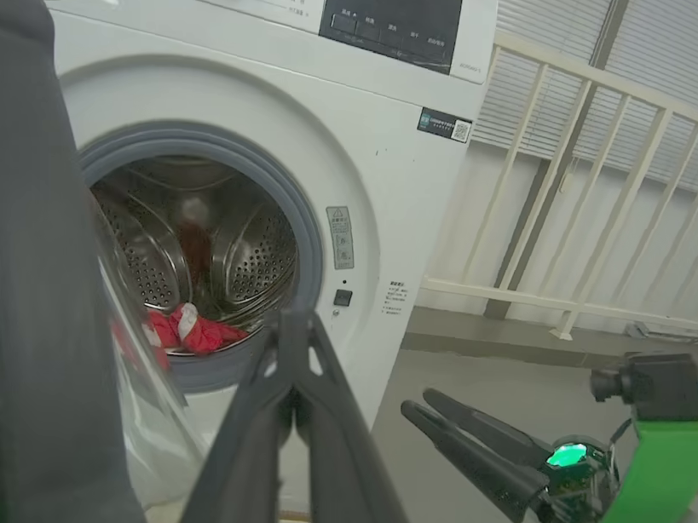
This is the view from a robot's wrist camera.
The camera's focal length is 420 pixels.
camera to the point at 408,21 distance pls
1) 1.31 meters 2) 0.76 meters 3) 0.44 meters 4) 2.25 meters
3

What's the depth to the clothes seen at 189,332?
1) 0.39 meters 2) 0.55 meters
2

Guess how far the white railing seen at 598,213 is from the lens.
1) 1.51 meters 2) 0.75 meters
1

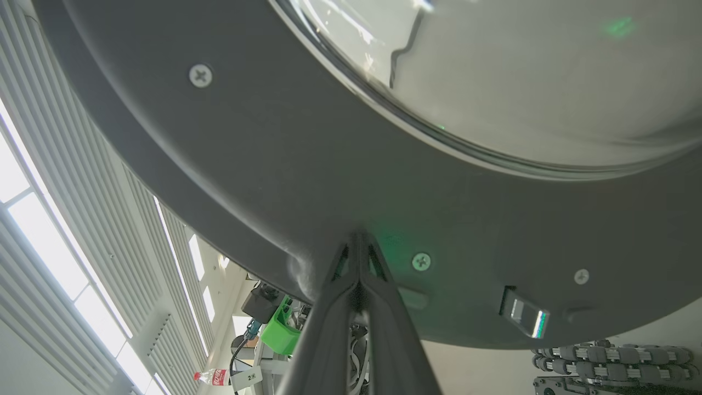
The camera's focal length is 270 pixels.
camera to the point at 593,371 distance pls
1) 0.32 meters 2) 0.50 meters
1

